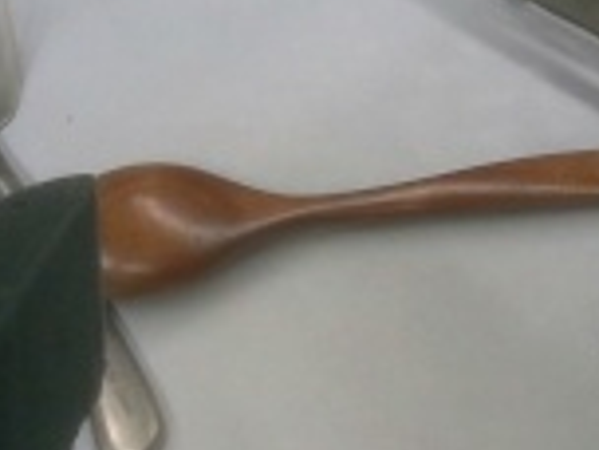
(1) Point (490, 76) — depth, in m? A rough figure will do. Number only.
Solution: 0.27
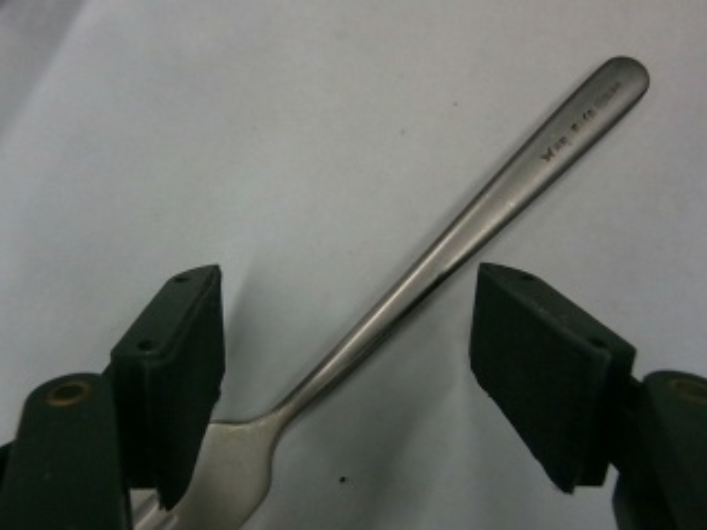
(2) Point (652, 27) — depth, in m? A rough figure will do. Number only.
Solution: 0.13
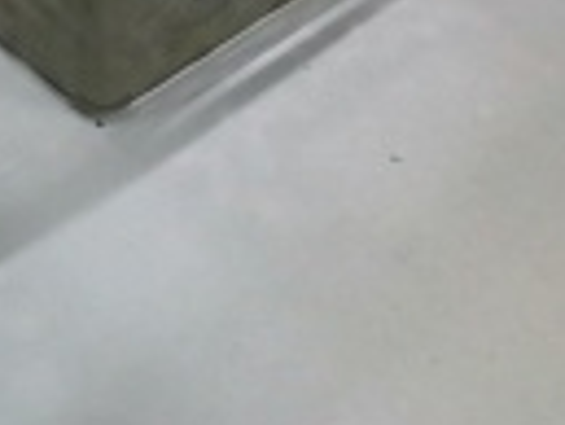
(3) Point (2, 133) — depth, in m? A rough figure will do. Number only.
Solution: 0.27
